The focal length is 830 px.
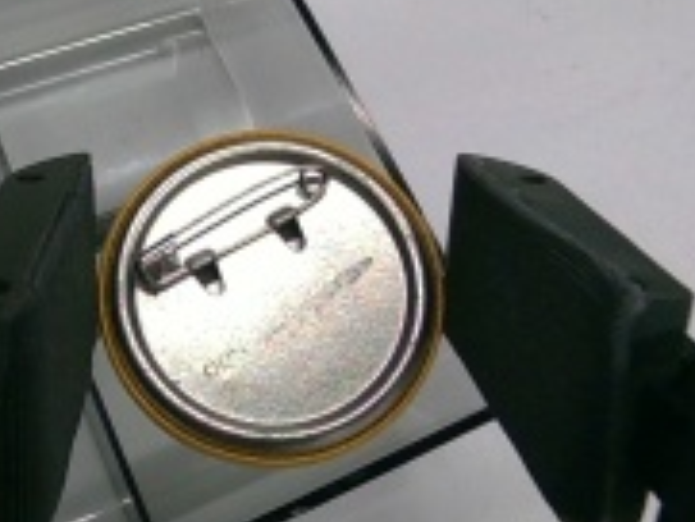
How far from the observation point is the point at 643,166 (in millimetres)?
222

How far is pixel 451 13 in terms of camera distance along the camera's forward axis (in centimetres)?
22.1

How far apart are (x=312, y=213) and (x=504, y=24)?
0.476ft

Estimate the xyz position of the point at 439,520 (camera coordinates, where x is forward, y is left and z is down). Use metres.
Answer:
(0.176, -0.018, 0.052)

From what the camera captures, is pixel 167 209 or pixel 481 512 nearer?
pixel 167 209

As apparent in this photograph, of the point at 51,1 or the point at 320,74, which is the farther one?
the point at 51,1

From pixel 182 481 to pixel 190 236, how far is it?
0.082m

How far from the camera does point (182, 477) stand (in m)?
0.162

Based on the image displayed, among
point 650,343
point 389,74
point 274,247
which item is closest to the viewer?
point 650,343

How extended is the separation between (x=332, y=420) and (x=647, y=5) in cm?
19.0

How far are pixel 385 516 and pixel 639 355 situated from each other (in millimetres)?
106

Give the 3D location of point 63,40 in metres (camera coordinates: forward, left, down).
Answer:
(0.185, 0.066, -0.052)

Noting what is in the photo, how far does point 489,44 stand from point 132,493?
14.4 cm

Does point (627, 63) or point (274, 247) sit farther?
point (627, 63)

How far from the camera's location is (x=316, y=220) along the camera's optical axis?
0.099 metres

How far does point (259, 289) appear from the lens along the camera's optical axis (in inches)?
3.82

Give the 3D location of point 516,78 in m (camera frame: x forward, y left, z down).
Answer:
(0.220, -0.042, -0.047)

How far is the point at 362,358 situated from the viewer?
0.323 ft

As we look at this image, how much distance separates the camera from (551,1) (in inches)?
9.14

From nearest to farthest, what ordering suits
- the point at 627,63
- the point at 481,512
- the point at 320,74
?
the point at 320,74 → the point at 481,512 → the point at 627,63

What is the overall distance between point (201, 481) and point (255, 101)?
8.4 centimetres

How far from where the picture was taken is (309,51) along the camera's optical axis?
0.156 meters

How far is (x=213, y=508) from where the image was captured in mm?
162
